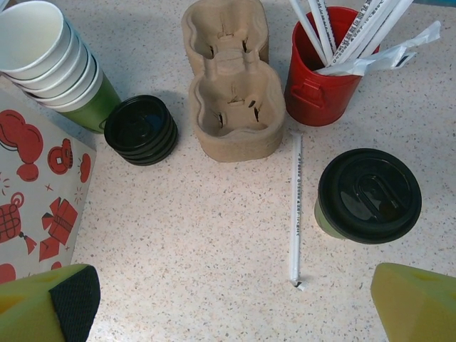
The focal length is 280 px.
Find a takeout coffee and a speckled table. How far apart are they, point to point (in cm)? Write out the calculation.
Takeout coffee: pixel (368, 196), depth ~ 24.4 cm
Speckled table: pixel (199, 235), depth ~ 36.7 cm
Offset in the image plane ~ 17.2 cm
Depth offset = 36.7 - 24.4 = 12.3 cm
Distance = sqrt(offset in the image plane**2 + depth offset**2) = sqrt(17.2**2 + 12.3**2) = 21.1 cm
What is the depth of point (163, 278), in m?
0.354
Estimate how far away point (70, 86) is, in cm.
30.6
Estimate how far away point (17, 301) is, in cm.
6.8
